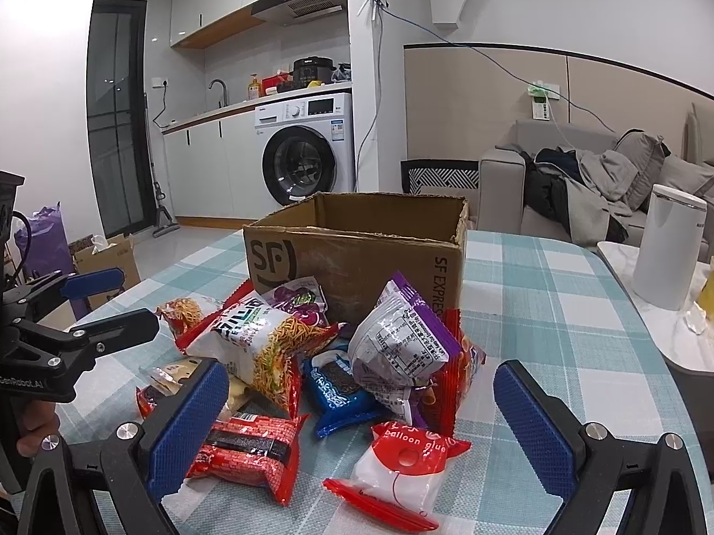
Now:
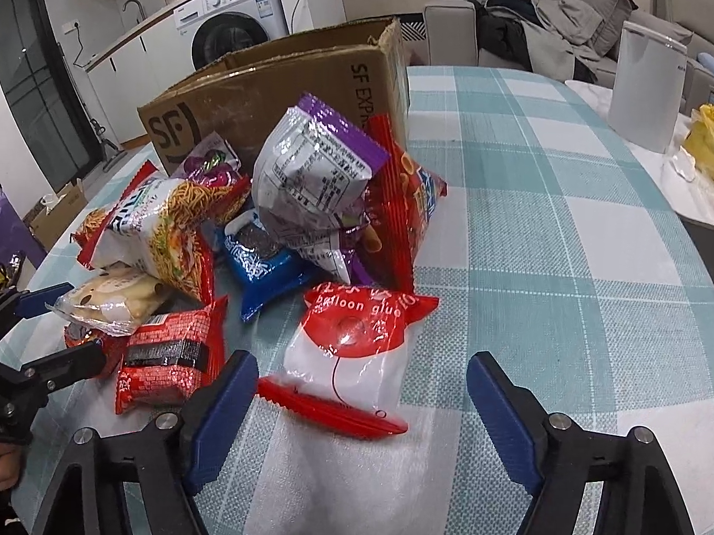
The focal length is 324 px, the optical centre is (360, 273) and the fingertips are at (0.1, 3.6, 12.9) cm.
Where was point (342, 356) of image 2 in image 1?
[401, 473]
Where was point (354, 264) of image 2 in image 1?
[415, 411]
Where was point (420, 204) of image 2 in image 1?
[468, 374]
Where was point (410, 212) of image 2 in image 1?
[460, 379]
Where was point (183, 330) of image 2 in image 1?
[273, 432]
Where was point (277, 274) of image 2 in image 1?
[351, 407]
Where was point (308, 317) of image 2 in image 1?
[377, 443]
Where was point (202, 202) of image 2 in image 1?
[301, 337]
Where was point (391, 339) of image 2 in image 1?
[436, 467]
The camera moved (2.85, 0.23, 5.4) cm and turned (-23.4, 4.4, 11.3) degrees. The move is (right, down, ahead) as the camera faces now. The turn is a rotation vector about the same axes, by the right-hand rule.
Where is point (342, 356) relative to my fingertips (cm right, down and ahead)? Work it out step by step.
Same point in image 1: (401, 473)
Lens distortion: too large to triangulate
Depth by eye: about 11.4 cm
Right of the camera = (x - centre x) * depth / focal length = (342 - 360) * 11.4 / 324 = -0.6 cm
Down from the camera = (y - centre y) * depth / focal length = (356 - 273) * 11.4 / 324 = 2.9 cm
Offset = (right, down, depth) - fingertips = (-0.6, 2.9, 11.4) - (0.1, 3.6, 12.9) = (-0.7, -0.7, -1.5) cm
Would the fingertips close on that exact spot? yes
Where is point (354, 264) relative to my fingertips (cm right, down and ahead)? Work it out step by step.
Same point in image 1: (415, 411)
Lens distortion: too large to triangulate
Depth by eye: about 13.8 cm
Right of the camera = (x - centre x) * depth / focal length = (354 - 360) * 13.8 / 324 = -0.3 cm
Down from the camera = (y - centre y) * depth / focal length = (264 - 273) * 13.8 / 324 = -0.4 cm
Offset = (right, down, depth) - fingertips = (-0.3, -0.4, 13.8) - (0.1, 3.6, 12.9) = (-0.4, -4.0, 0.9) cm
Would the fingertips close on that exact spot? no
